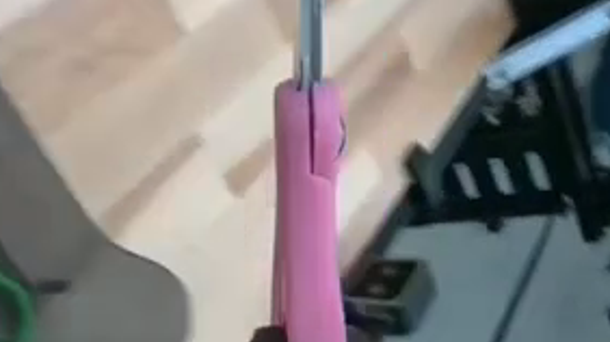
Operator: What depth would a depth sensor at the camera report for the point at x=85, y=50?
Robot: 32.2 cm
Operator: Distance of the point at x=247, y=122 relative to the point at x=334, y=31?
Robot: 11.7 cm
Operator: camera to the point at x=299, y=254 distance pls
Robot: 9.6 cm
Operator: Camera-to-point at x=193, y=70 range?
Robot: 37.7 cm
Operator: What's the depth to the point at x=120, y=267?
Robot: 32.0 cm
